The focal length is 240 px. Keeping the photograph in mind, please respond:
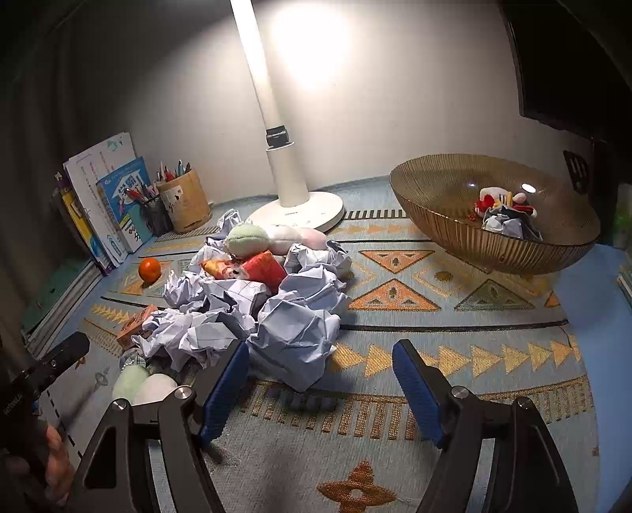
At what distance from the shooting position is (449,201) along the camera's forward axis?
31.0 centimetres

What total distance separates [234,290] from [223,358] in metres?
0.12

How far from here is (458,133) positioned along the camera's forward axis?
296mm

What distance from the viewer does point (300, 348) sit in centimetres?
13.4

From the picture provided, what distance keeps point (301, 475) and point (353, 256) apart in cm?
22.3

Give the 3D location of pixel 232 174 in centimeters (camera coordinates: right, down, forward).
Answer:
(-18.1, -22.1, 45.4)

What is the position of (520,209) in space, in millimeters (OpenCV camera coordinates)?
(234, -82, 202)

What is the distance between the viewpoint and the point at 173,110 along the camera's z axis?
1.200ft

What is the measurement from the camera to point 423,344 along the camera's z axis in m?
0.17

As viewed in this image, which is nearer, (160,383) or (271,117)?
(160,383)

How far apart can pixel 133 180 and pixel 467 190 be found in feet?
2.35

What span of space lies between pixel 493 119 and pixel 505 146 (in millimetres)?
53

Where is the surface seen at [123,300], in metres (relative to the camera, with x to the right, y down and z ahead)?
(-0.332, 0.035, 0.315)

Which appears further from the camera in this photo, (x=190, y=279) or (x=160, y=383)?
(x=190, y=279)

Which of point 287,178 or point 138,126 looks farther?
point 138,126

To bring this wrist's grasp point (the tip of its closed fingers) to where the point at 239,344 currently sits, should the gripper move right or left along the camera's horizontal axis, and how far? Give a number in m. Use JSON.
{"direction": "left", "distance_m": 0.038}

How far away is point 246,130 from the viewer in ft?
1.26

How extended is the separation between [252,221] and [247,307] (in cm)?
21.1

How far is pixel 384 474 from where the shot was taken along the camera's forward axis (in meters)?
0.10

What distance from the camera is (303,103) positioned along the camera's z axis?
331 mm

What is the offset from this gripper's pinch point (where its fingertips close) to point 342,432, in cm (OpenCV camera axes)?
(1.4, 6.0, 0.3)

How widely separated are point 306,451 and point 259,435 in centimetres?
3.6

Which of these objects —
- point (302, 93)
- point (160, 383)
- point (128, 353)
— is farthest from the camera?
point (302, 93)

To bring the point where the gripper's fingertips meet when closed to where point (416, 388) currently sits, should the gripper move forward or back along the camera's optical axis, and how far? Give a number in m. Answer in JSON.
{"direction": "back", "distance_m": 0.045}

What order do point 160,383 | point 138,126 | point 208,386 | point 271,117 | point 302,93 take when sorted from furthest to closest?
point 138,126
point 302,93
point 271,117
point 160,383
point 208,386

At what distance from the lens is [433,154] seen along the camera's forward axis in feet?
1.10

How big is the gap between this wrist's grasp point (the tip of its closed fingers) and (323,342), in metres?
0.007
